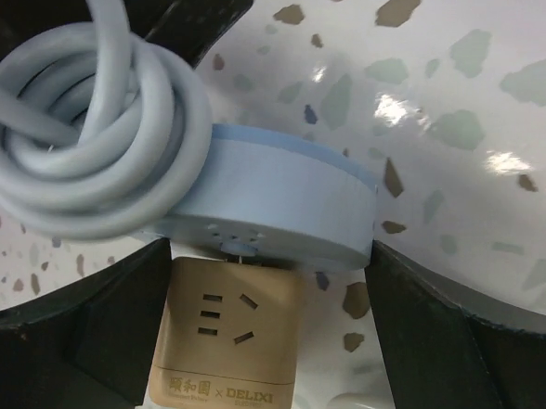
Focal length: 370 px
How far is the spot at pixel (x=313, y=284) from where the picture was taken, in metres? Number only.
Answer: 0.190
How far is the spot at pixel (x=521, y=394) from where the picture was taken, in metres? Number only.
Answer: 0.060
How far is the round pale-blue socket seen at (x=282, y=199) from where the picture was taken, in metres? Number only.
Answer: 0.103
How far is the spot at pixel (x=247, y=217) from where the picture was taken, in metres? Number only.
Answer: 0.100
